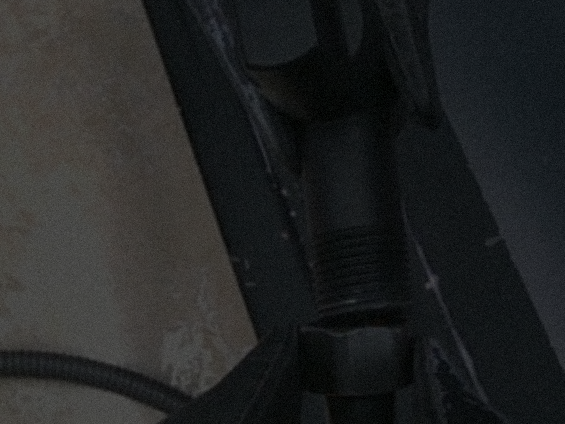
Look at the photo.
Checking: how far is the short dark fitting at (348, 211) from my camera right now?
about 13.6 centimeters
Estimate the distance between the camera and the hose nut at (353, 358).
about 13.0 centimeters
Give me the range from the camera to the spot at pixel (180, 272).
about 40.1 centimeters
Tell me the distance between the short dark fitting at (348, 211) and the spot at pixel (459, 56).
about 33.6 centimeters
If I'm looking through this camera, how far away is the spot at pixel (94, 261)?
about 40.4 centimeters
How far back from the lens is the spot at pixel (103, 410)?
about 37.5 centimeters
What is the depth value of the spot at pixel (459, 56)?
about 44.0 centimeters
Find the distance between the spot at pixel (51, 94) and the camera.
about 44.4 centimeters
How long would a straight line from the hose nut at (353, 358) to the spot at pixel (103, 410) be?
about 27.6 centimeters
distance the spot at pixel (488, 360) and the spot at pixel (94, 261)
about 22.3 centimeters
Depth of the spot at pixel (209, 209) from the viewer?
about 41.4 centimeters
